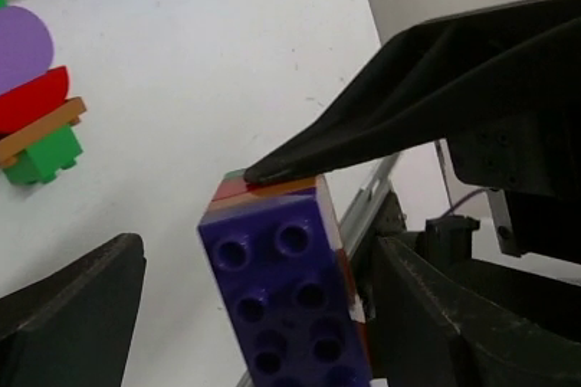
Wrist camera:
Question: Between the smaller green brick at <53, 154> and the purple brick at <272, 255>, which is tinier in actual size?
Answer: the smaller green brick

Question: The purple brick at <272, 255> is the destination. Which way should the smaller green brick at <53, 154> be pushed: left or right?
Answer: right

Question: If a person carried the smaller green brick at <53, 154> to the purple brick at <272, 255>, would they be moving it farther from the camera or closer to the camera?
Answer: closer

